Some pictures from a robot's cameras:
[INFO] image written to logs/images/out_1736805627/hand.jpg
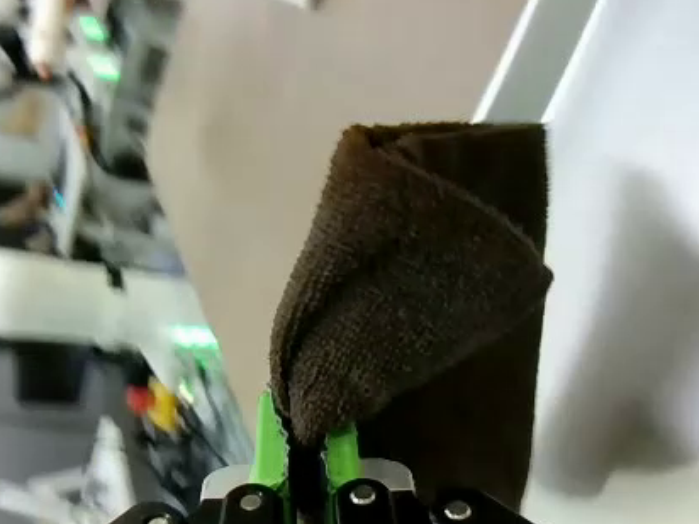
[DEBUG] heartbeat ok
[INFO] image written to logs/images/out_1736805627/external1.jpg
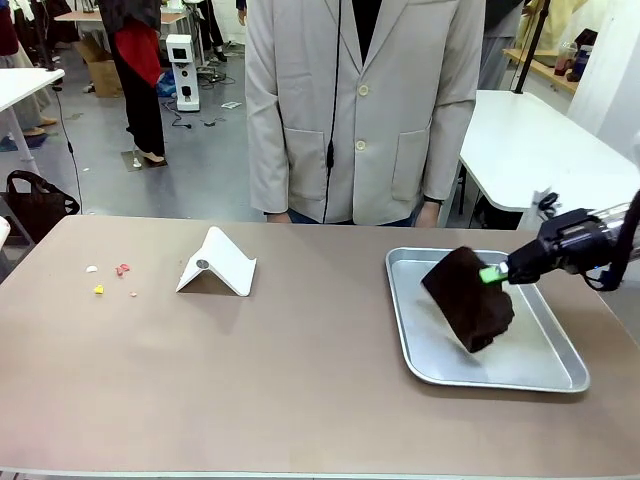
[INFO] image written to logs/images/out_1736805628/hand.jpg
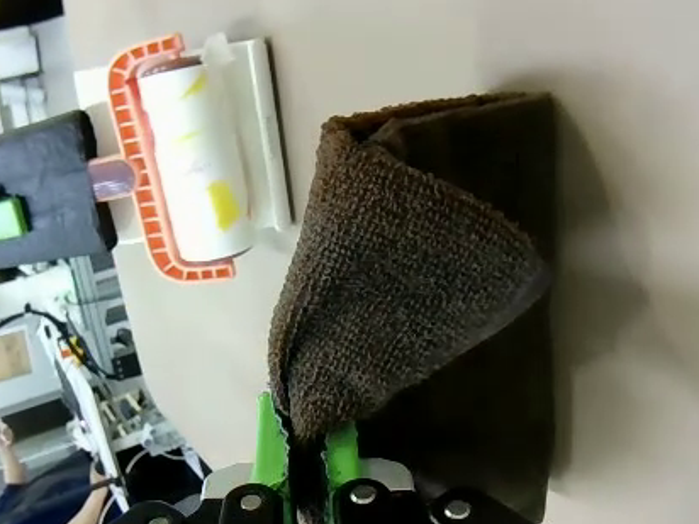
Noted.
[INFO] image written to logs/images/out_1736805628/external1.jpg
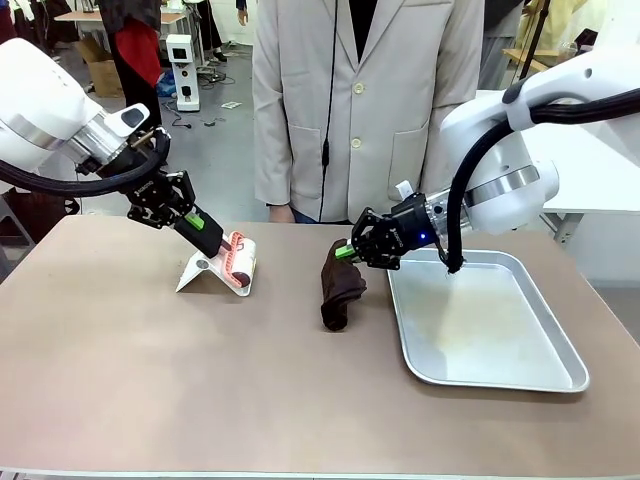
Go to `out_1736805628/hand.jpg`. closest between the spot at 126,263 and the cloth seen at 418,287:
The cloth seen at 418,287.
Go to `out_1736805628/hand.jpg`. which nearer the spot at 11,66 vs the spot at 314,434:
The spot at 314,434.
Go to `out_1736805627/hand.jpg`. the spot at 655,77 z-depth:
23 centimeters.
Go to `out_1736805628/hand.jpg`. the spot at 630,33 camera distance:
16 centimeters.
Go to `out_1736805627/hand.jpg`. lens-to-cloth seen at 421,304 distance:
13 centimeters.
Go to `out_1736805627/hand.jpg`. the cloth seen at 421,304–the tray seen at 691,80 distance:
17 centimeters.
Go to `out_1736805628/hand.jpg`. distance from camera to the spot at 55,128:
32 centimeters.
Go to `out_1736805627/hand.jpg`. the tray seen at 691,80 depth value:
21 centimeters.
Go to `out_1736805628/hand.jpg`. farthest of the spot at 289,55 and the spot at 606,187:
The spot at 289,55.
